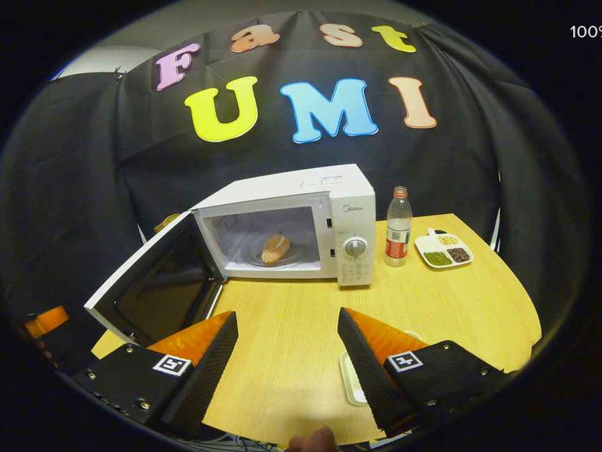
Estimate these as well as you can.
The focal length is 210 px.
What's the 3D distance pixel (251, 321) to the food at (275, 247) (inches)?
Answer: 8.7 inches.
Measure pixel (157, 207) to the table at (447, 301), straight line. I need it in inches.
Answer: 44.2 inches.
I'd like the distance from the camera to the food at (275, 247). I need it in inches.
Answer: 20.4 inches.
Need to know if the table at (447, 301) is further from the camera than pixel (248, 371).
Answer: Yes.
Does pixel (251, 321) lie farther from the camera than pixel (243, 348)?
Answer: Yes.
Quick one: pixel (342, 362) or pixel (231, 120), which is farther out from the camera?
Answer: Pixel (231, 120).
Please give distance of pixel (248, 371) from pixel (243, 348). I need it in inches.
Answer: 2.5 inches.
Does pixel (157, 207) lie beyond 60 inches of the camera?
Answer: No.
